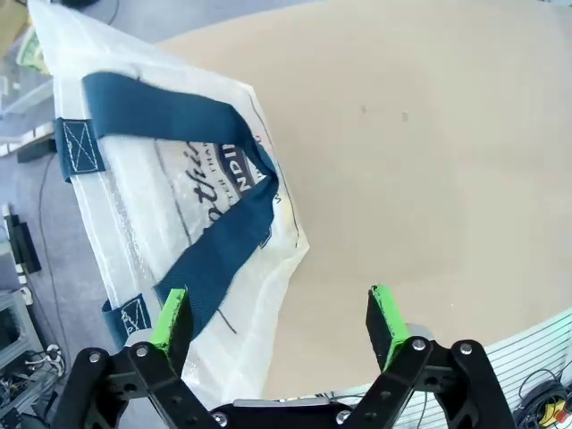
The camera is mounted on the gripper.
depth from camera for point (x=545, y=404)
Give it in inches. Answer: Approx. 26.3 in.
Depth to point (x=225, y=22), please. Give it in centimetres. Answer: Approx. 39.1 cm.
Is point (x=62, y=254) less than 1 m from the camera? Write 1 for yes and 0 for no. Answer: 0
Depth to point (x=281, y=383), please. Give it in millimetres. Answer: Approx. 479 mm.
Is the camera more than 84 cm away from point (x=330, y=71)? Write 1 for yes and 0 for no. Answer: 0
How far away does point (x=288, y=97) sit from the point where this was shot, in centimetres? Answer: Approx. 40.8 cm.
